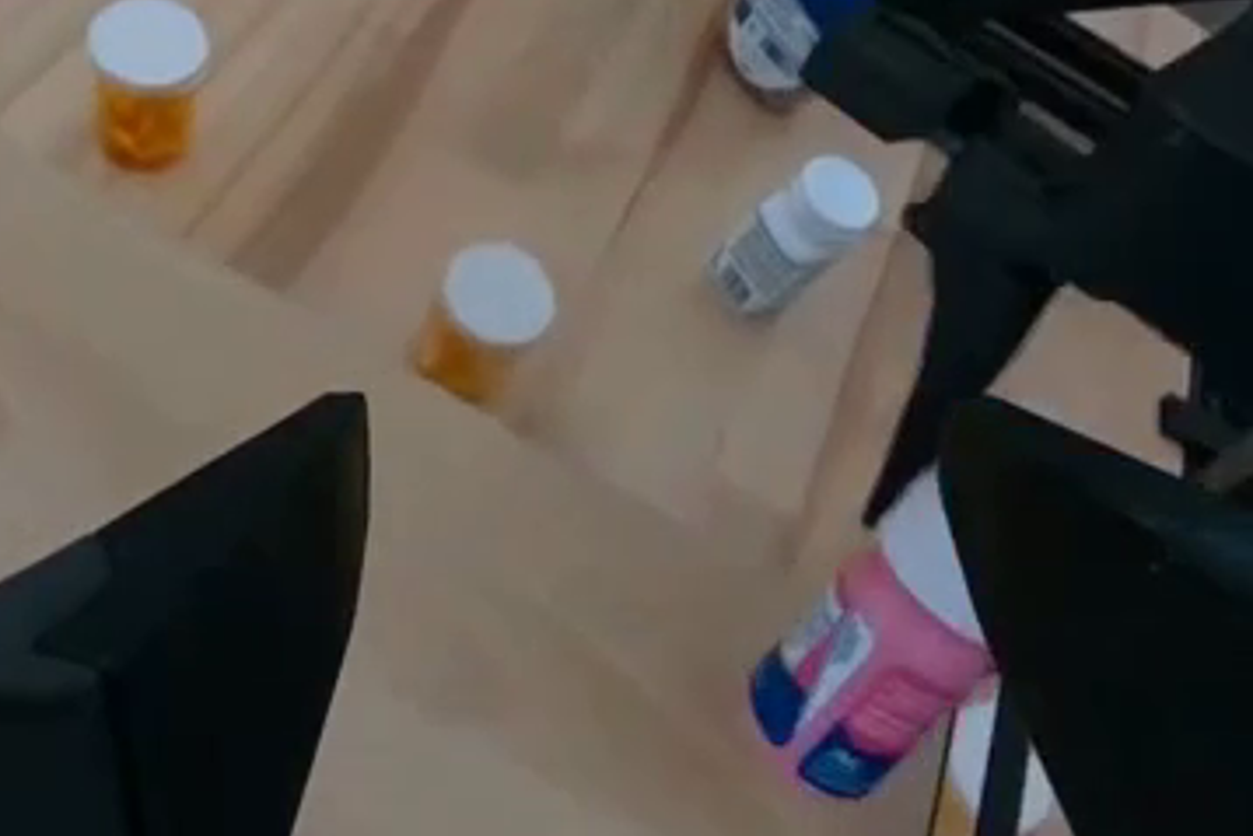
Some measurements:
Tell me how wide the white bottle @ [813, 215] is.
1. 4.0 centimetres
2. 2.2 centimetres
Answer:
1
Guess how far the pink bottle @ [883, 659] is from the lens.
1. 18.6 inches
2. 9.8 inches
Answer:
2
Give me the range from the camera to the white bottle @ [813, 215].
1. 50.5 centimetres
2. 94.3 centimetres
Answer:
1
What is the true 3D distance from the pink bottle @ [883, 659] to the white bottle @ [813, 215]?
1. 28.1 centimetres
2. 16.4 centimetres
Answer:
1
